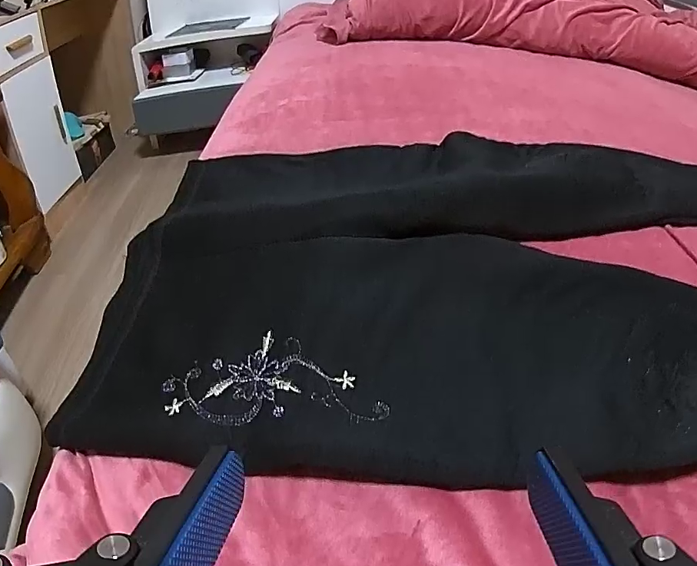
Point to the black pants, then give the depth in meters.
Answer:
(433, 337), 0.300 meters

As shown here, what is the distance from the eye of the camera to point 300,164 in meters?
0.487

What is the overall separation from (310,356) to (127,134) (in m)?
1.947

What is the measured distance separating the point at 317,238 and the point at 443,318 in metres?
0.124

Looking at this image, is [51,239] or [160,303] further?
[51,239]

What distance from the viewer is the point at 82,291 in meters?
1.088

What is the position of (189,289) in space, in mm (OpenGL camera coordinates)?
(-122, -3, -348)

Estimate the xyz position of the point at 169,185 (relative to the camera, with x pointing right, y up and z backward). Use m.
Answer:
(-0.590, 0.325, -1.461)

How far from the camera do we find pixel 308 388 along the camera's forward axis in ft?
0.894

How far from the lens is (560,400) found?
0.853 feet

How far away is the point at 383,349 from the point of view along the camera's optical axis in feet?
0.964

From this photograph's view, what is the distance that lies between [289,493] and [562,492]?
179 millimetres

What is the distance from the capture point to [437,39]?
104.7 cm

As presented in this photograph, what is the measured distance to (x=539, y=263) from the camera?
350mm

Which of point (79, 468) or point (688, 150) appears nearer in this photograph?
point (79, 468)

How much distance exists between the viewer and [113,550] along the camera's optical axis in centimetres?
6.9

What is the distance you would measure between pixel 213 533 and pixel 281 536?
5.63 inches

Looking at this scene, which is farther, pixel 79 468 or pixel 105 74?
pixel 105 74

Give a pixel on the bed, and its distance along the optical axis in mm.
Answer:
[548, 114], 676 mm
